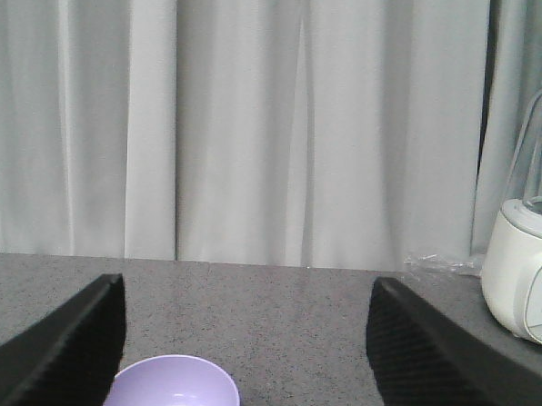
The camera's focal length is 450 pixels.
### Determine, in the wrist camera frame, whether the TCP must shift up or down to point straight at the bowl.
down

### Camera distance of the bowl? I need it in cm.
48.7

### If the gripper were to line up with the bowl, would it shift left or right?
left

